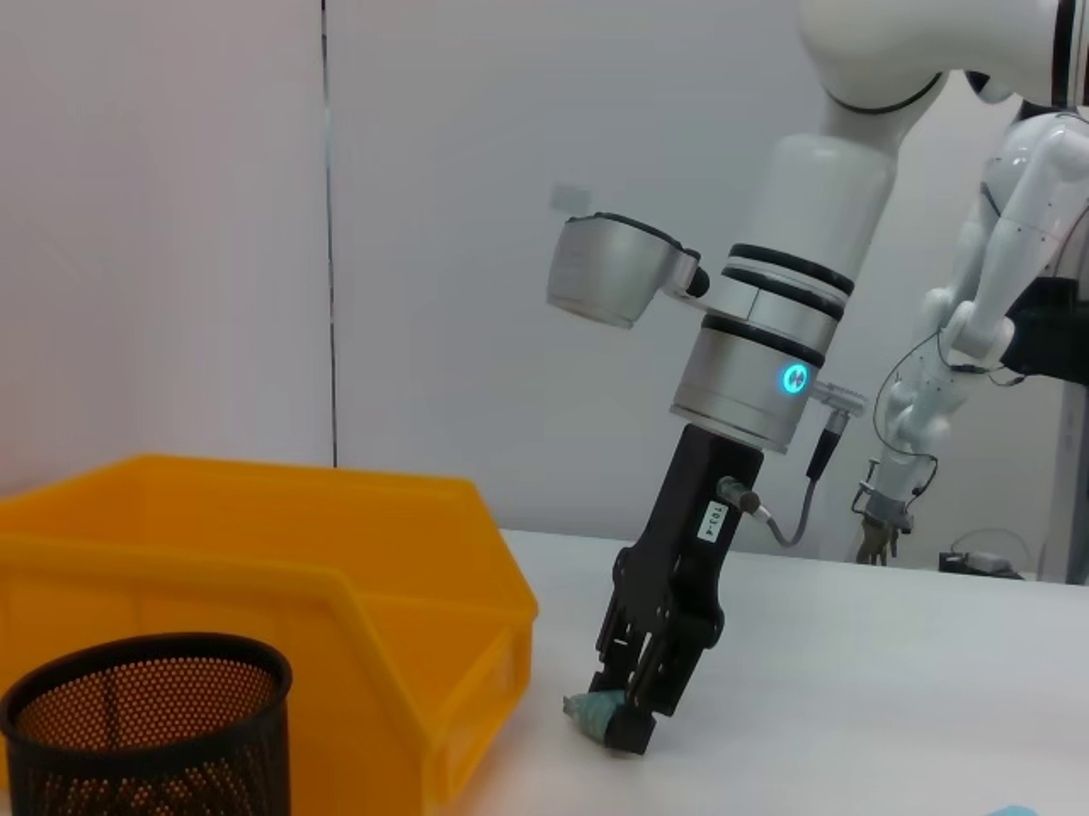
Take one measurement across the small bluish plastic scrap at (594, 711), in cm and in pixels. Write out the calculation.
Physical size ≈ 2.2 cm
Edge pixels: (594, 692), (594, 740)
Size in pixels = 740 - 692 = 48 px
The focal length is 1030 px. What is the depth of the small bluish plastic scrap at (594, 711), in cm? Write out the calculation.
Depth = focal length * physical size / size in pixels = 1030 * 2.2 / 48 = 47.2 cm
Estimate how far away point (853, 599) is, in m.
0.68
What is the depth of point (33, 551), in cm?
39.1
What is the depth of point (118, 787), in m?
0.28
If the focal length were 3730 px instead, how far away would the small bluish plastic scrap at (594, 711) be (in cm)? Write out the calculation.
Depth = focal length * physical size / size in pixels = 3730 * 2.2 / 48 = 171.0 cm
